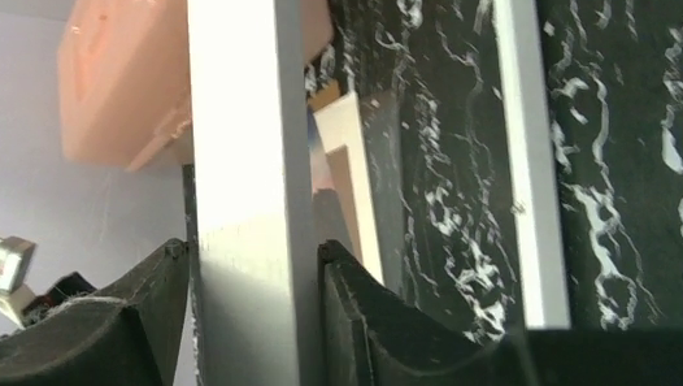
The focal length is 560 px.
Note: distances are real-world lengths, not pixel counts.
est. distance point (266, 164) to point (216, 202)	1.7 cm.
point (394, 195) distance from viewpoint	54.5 cm.
point (186, 77)/point (272, 241) closer to camera	Point (272, 241).
